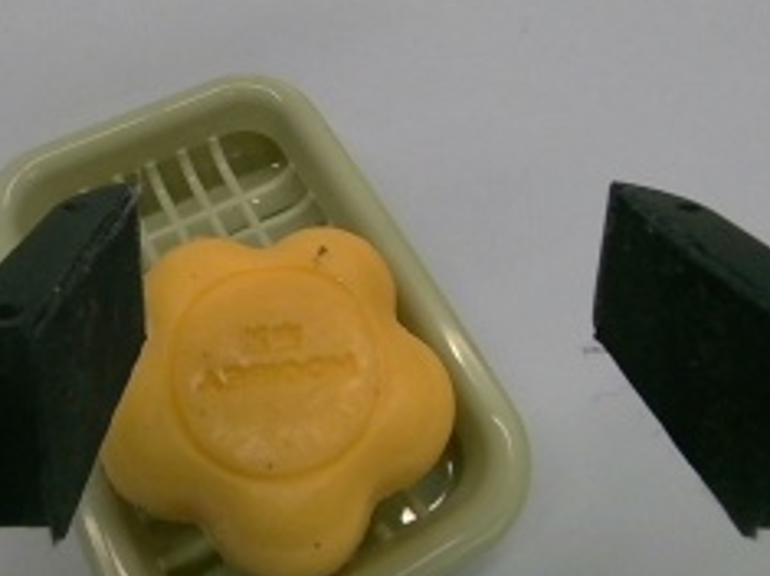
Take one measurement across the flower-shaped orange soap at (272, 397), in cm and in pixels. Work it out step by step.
Physical span ≈ 6.1 cm
Opposite edges: (194, 523), (369, 243)
Span in pixels = √((369 − 194)² + (523 − 243)²) = 330 px
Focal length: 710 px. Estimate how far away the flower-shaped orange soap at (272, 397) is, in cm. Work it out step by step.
Distance from the camera = focal length × physical span / span in pixels = 710 × 6.1 / 330 = 13.1 cm
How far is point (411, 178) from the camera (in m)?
0.206
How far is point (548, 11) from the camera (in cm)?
24.2
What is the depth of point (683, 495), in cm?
16.4
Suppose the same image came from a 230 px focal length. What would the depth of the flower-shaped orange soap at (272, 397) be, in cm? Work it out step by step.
Distance from the camera = focal length × physical span / span in pixels = 230 × 6.1 / 330 = 4.3 cm
